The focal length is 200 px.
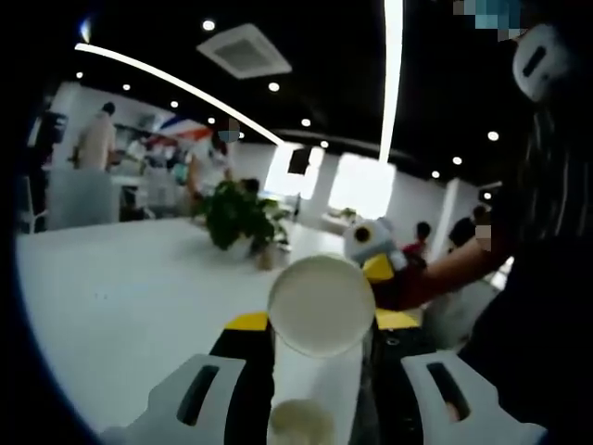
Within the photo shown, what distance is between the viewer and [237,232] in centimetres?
70.1

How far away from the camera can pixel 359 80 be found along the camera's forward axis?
226.8 cm

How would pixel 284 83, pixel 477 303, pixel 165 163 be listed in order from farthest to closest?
1. pixel 165 163
2. pixel 284 83
3. pixel 477 303

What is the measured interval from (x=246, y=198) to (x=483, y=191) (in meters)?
5.86

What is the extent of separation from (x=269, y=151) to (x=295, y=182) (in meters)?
1.29

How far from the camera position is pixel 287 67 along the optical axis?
1689 millimetres

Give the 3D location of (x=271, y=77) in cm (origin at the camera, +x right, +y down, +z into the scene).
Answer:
(-78.6, -258.4, 258.6)

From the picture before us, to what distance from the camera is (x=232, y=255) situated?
746 millimetres

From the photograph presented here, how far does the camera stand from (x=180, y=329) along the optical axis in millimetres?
312

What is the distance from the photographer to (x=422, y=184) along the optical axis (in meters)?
4.98

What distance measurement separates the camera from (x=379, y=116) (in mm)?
3196

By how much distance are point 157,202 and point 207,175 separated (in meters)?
1.40

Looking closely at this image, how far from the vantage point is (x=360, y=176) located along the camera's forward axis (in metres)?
5.29

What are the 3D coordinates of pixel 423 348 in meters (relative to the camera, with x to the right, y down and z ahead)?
(0.045, 0.050, 0.062)

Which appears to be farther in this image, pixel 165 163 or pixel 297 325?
pixel 165 163

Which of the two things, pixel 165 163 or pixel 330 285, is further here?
pixel 165 163

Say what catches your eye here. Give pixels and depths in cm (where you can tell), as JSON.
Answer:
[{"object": "bench", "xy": [120, 297]}, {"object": "matt white paper cup", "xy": [321, 304], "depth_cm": 9.3}]

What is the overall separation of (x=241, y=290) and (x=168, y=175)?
2.43 m
